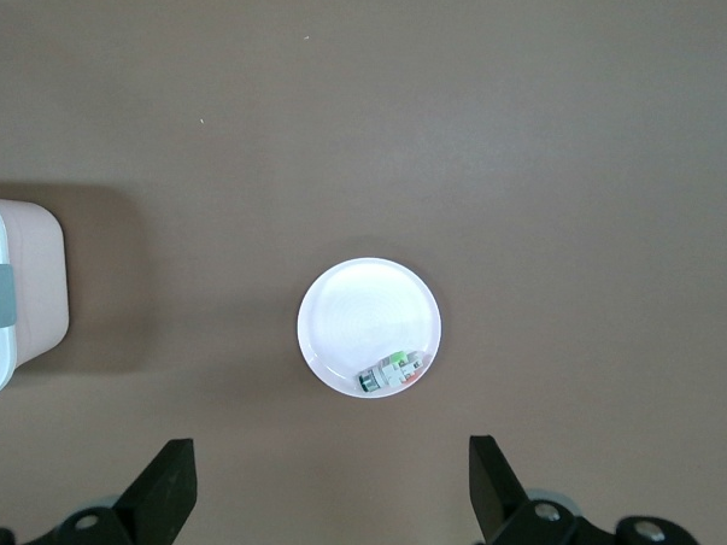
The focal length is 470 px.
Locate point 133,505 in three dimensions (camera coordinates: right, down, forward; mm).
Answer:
(-56, 57, 113)

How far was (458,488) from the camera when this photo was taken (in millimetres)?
638

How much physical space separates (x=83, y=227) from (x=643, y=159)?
28.48 inches

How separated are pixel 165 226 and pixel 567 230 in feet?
1.70

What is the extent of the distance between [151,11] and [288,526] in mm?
705

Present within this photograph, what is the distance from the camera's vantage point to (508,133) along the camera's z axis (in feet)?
1.91

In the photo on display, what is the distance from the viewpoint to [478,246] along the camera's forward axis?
599 mm

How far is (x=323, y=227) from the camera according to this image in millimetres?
602

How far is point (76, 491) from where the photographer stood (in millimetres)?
655

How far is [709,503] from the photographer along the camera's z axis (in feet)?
2.07

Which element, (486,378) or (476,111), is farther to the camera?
(486,378)

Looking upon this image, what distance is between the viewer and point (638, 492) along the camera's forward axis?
24.87 inches

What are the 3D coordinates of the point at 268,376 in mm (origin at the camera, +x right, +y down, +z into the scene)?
(-128, 141, 627)

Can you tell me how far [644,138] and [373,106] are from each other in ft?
1.11

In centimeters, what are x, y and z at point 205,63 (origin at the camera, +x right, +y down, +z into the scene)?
(-19.7, -26.2, 58.2)

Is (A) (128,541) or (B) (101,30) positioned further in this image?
(B) (101,30)

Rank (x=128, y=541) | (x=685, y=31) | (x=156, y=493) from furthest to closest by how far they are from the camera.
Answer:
(x=685, y=31), (x=156, y=493), (x=128, y=541)

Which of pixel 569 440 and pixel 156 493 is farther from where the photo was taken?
pixel 569 440

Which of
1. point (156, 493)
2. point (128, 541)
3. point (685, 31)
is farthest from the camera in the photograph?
point (685, 31)

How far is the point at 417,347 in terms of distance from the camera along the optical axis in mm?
612

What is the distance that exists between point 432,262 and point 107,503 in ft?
1.87

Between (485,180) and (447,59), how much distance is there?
0.15 meters

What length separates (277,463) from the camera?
0.64 meters
